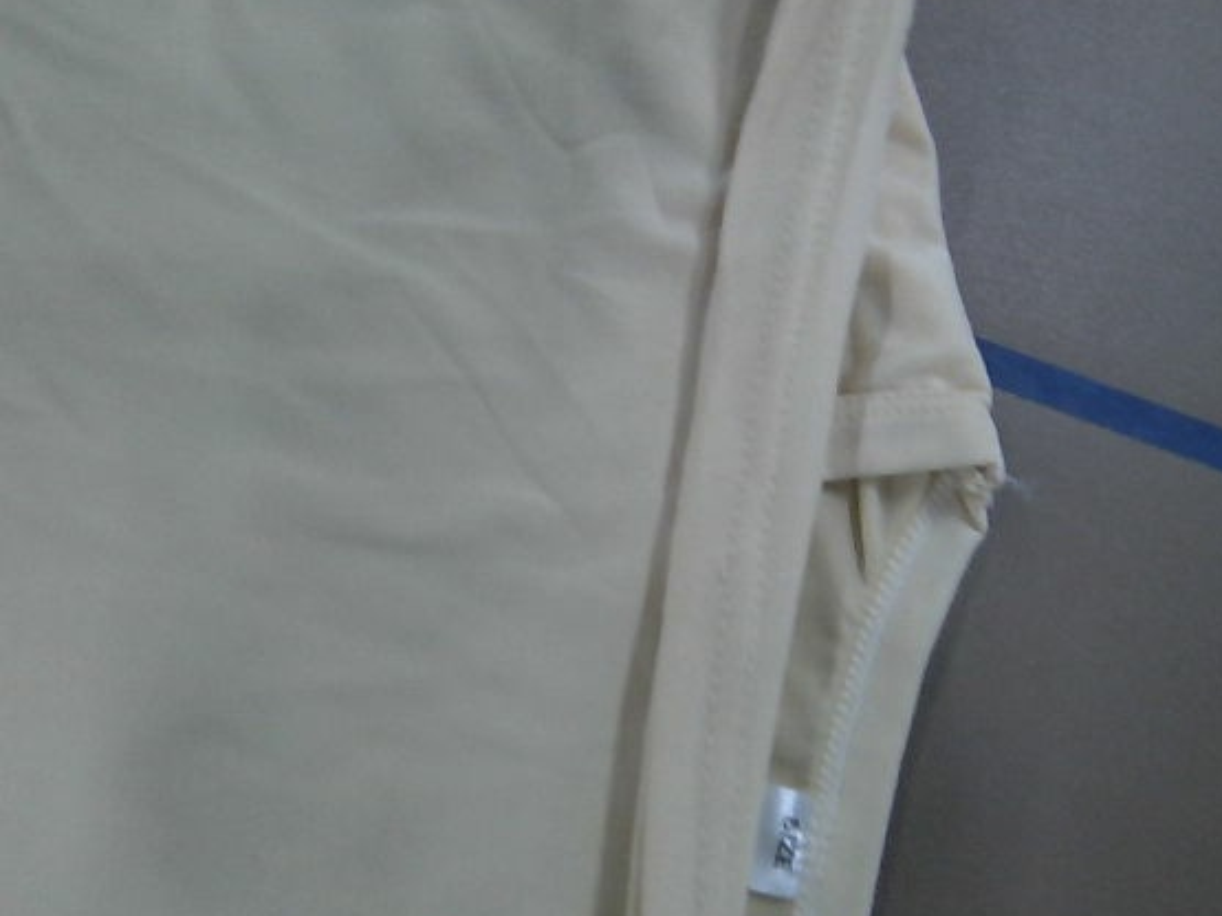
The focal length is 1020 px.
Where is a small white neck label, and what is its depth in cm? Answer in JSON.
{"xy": [791, 840], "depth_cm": 20.7}
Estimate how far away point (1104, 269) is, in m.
0.242
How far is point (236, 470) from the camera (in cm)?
20.1
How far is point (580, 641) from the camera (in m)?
0.203
